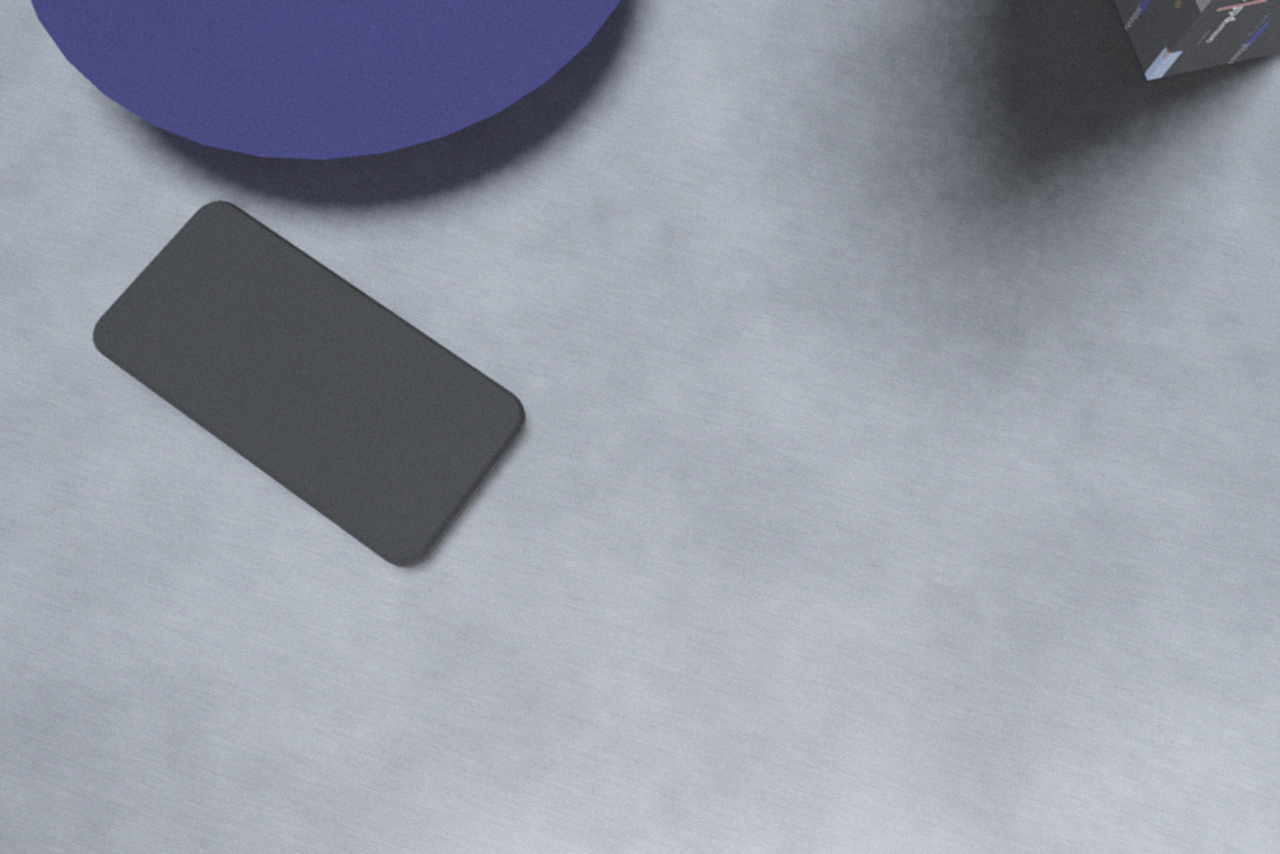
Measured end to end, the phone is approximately 15.3cm.
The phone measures 7.3cm across.
